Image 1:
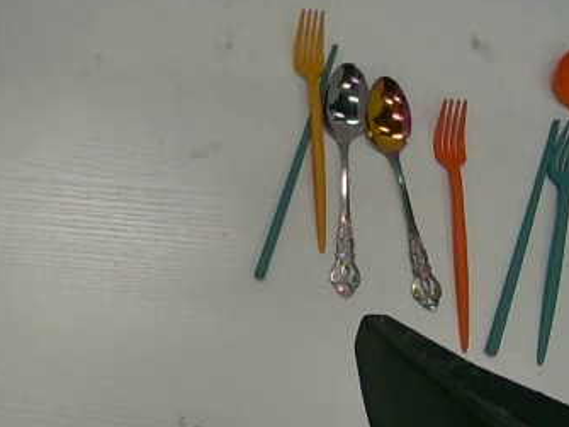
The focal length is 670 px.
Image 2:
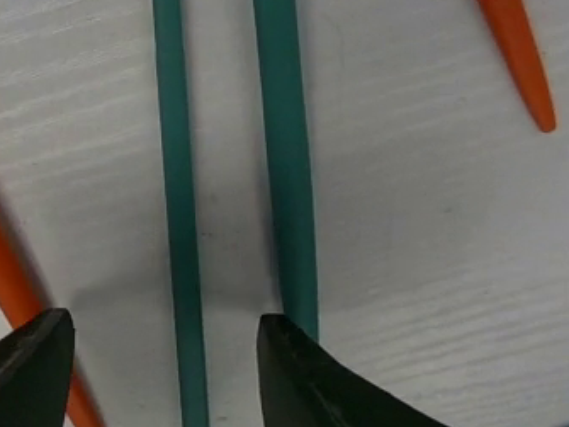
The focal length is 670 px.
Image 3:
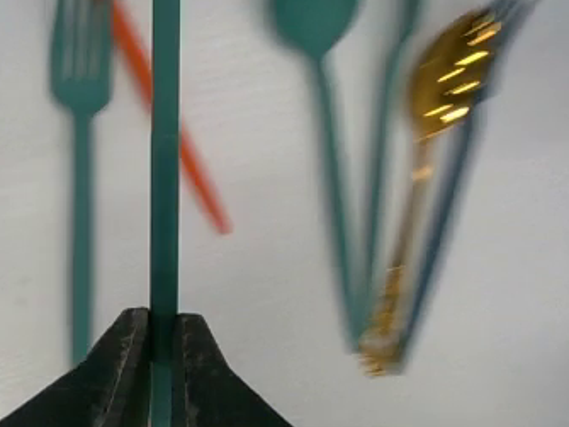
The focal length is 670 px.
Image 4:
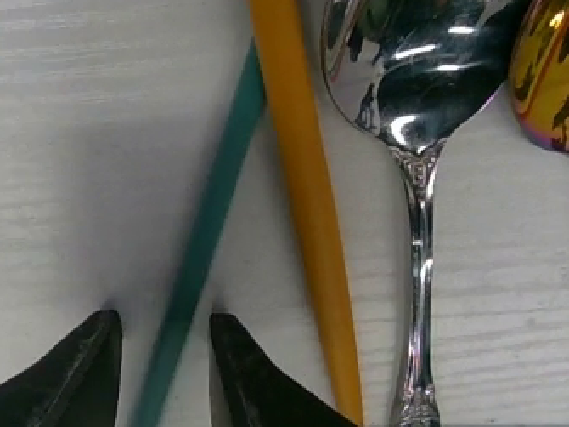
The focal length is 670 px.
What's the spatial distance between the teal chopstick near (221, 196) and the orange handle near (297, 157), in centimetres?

1.7 cm

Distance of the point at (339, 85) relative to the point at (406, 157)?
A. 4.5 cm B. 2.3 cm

B

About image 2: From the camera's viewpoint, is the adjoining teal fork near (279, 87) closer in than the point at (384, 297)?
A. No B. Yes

B

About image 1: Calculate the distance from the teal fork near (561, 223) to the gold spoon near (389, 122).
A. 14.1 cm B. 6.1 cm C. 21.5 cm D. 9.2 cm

A

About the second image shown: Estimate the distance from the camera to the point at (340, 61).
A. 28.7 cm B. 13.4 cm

B

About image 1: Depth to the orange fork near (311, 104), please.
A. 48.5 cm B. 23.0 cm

A

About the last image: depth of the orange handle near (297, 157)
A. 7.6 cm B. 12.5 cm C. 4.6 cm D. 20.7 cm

B

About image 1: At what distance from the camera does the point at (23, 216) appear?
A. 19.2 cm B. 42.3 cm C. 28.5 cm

B

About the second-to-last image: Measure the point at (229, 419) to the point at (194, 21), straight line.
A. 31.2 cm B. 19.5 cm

B

